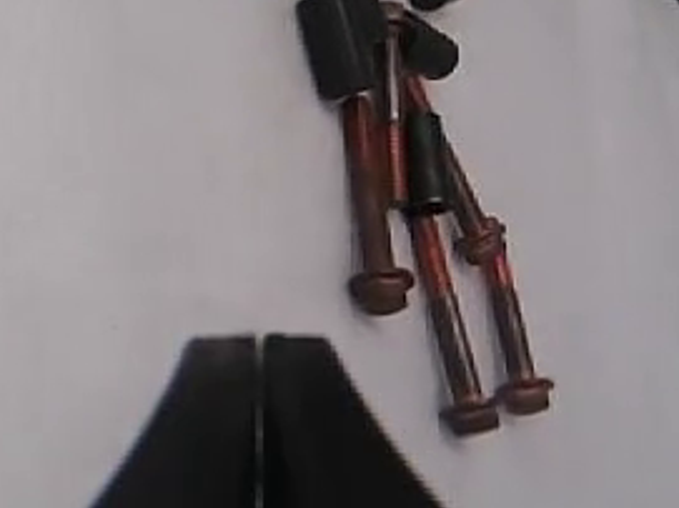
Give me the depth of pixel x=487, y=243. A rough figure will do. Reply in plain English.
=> 443 millimeters or so.
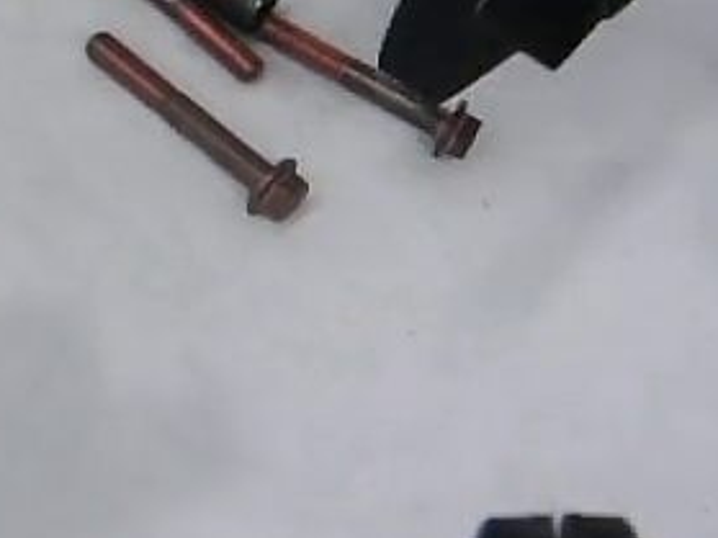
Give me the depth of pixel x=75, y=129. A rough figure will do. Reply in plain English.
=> 370 millimeters or so.
